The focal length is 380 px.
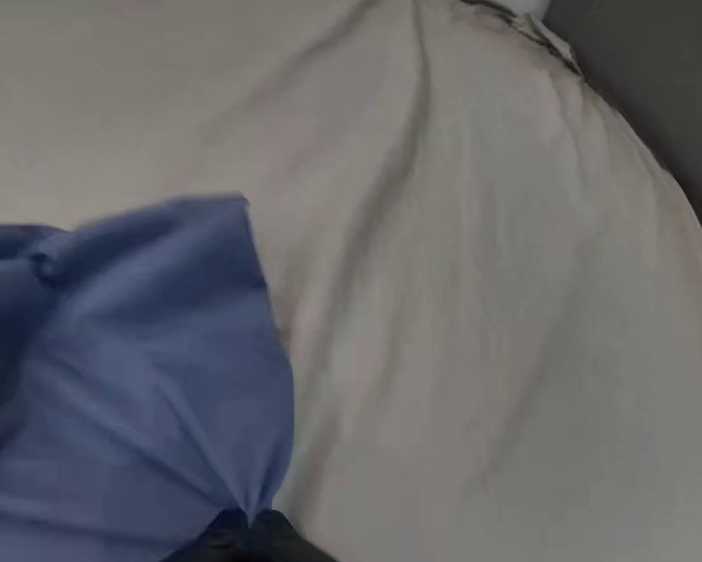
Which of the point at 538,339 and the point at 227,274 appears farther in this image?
the point at 538,339

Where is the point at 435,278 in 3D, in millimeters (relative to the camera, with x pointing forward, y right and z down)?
(179, 40, -2)

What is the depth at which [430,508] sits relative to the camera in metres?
0.121

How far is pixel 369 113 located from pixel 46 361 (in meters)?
0.238

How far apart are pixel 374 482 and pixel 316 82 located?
0.843 feet

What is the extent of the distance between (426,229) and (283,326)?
0.096 metres

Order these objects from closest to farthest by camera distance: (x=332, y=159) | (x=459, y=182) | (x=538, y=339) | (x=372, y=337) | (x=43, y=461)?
1. (x=43, y=461)
2. (x=372, y=337)
3. (x=538, y=339)
4. (x=332, y=159)
5. (x=459, y=182)

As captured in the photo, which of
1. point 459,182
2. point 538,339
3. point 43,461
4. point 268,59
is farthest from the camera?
point 268,59

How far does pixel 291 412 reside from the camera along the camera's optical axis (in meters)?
0.121

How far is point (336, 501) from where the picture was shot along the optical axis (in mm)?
112

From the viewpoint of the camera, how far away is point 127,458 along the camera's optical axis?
99mm

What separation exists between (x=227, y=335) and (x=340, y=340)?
0.144 feet

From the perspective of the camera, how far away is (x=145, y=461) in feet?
0.330

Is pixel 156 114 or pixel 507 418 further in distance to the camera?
pixel 156 114

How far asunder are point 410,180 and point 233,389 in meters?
0.156

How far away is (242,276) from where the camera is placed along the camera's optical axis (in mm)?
139

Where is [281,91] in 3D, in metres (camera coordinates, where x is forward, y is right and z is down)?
(0.238, -0.040, -0.131)

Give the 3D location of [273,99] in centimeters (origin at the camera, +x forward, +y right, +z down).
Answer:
(23.0, -4.4, -12.1)

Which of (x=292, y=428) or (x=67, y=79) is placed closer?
(x=292, y=428)

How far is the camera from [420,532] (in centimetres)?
11.5

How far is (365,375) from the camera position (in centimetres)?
14.1

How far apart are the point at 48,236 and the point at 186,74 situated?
0.557 ft

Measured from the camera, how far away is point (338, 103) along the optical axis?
0.246 metres
